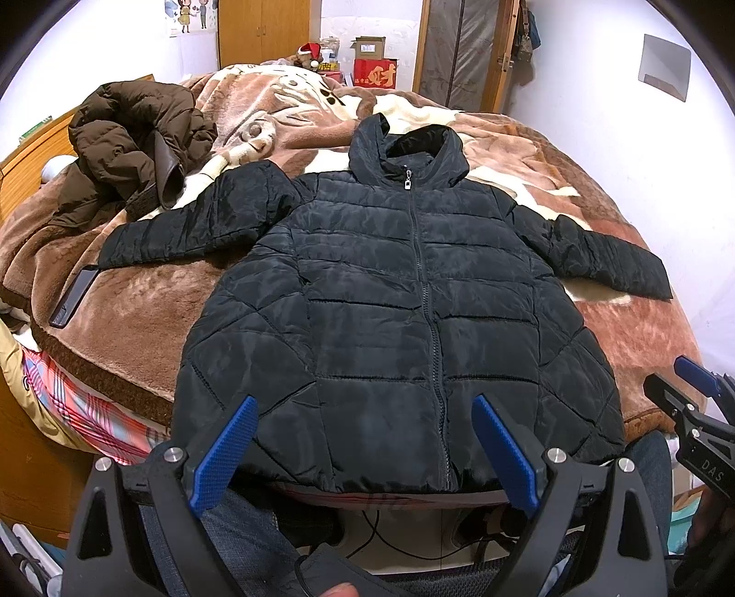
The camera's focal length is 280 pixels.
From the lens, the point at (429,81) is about 222.5 centimeters away.
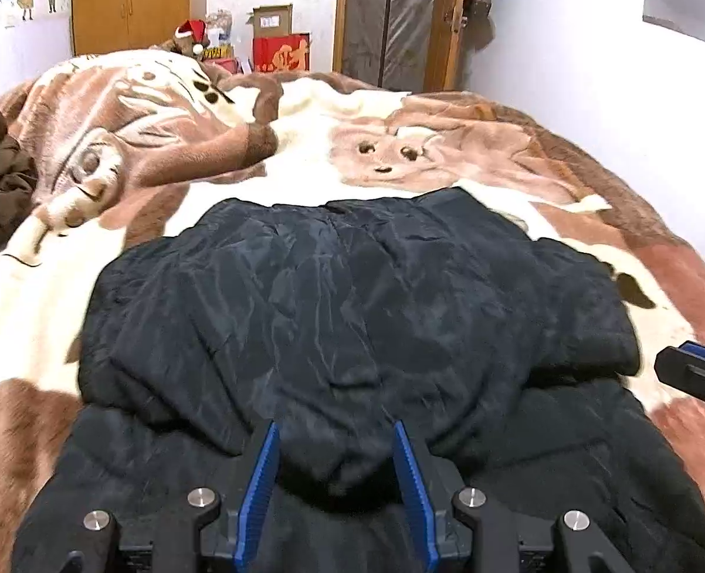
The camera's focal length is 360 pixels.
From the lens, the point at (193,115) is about 56.7 centimeters away.
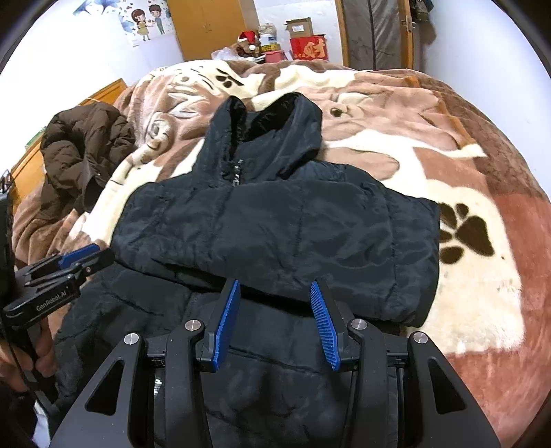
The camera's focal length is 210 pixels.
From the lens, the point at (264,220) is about 22.3 centimeters away.
